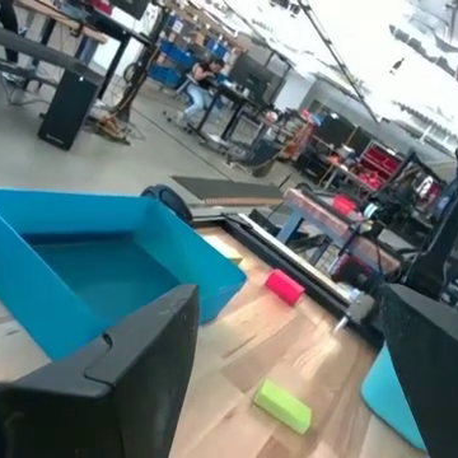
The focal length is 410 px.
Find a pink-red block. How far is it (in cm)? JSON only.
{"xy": [281, 285], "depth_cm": 70.5}
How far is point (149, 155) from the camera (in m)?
4.32
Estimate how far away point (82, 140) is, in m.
3.64
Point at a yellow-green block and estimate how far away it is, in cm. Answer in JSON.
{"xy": [274, 400], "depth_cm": 42.4}
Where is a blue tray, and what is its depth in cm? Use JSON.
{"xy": [78, 255], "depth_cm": 47.6}
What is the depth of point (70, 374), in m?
0.06
